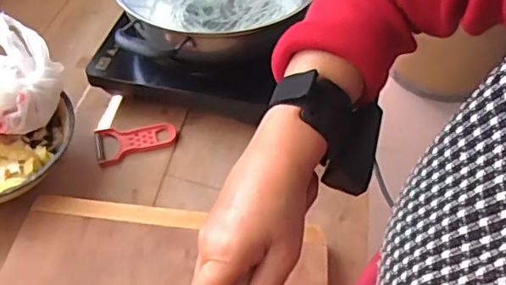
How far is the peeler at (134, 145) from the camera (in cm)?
68.5
